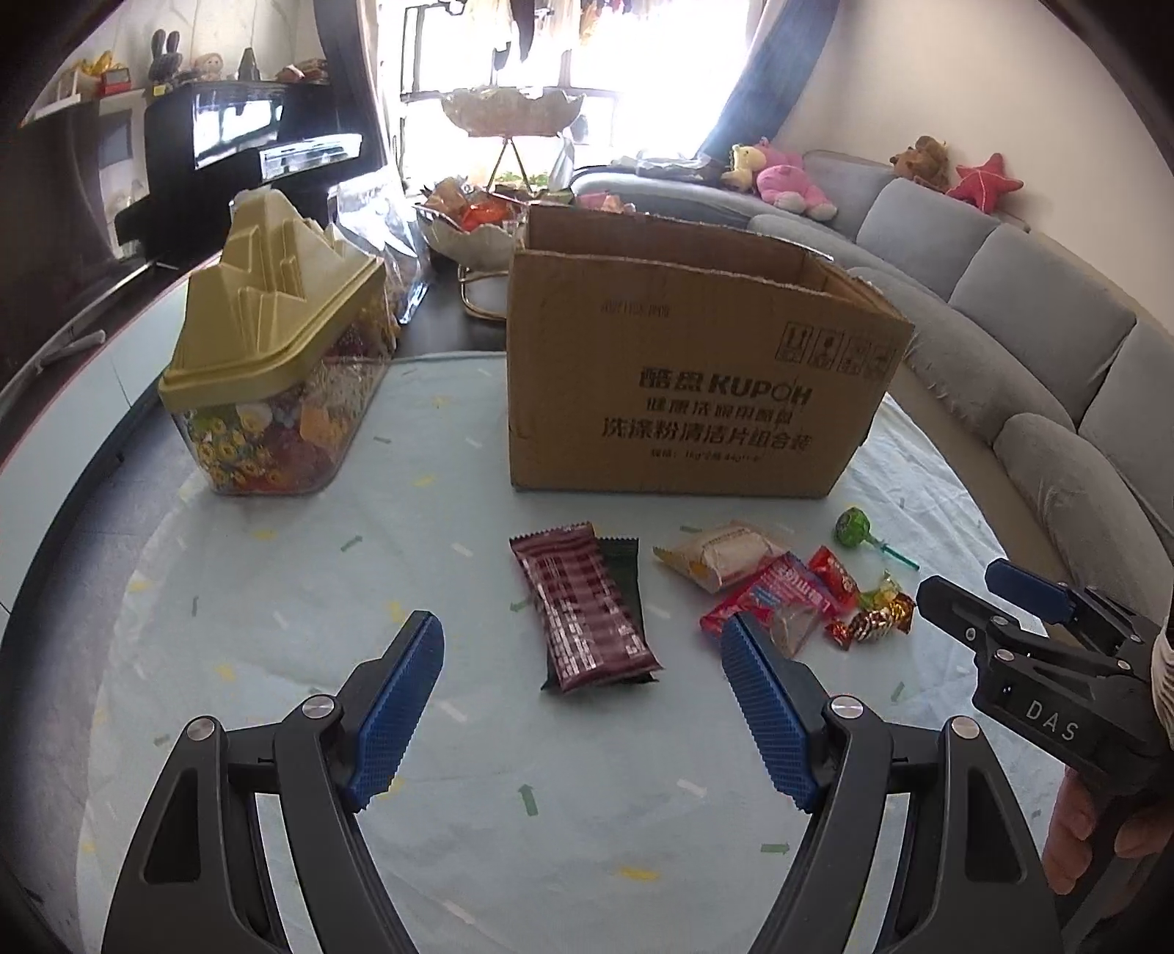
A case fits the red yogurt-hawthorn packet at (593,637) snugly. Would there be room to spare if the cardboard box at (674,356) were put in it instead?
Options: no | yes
no
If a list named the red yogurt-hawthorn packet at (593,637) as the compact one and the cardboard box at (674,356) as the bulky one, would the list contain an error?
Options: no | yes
no
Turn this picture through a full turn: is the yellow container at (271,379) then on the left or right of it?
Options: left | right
left
